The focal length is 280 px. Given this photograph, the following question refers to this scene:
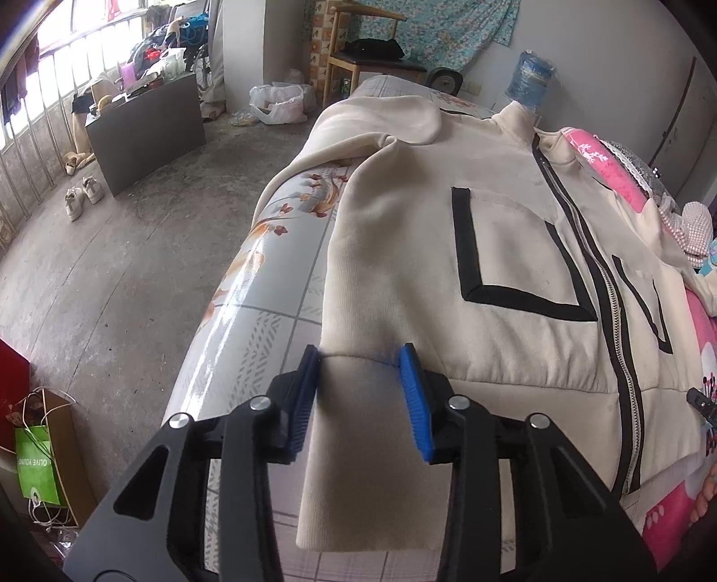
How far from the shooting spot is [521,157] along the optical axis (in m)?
0.325

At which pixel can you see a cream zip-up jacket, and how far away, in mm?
(515, 268), 175 mm

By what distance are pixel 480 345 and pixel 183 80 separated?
4.577ft

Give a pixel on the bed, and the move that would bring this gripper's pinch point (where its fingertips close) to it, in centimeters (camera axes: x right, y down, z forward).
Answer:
(269, 286), offset (-5.2, -3.4, 2.1)

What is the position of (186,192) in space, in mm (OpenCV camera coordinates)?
(-690, -369, 885)

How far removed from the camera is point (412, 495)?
0.091m

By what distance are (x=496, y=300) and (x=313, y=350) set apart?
0.117m

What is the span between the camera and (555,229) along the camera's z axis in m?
0.228

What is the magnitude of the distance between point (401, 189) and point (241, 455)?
0.669ft

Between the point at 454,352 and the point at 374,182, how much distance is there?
0.134 meters

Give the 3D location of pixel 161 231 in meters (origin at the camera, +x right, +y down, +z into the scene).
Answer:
(-0.697, -0.188, 0.764)

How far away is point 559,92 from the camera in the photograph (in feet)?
4.041

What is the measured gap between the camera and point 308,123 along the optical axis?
130.7 cm

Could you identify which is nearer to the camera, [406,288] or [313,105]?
[406,288]

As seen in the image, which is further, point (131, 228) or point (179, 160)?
point (179, 160)

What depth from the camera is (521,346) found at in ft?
0.463

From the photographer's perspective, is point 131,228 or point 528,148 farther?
point 131,228

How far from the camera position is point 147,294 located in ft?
2.080

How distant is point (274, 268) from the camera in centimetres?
15.9
